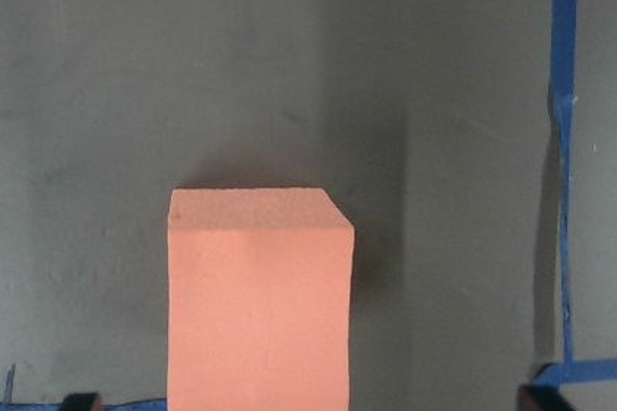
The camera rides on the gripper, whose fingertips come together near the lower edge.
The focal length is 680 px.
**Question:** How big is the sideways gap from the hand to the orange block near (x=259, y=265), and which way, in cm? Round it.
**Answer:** 1 cm left.

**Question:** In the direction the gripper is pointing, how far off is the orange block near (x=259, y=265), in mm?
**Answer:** Looks like 51 mm.

